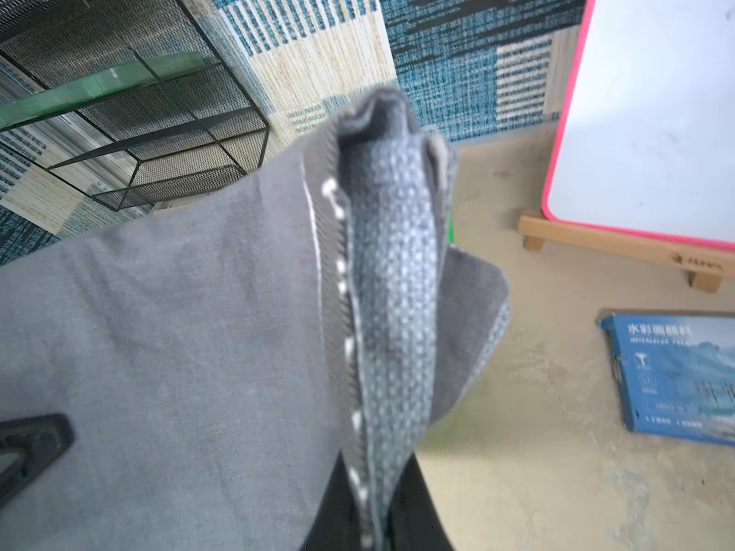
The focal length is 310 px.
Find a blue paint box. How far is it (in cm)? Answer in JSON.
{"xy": [719, 379], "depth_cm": 25.9}
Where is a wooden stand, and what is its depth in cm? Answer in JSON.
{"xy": [713, 265], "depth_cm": 27.0}
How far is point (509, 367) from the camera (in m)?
0.33
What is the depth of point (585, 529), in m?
0.25
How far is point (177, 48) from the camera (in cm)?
46.2
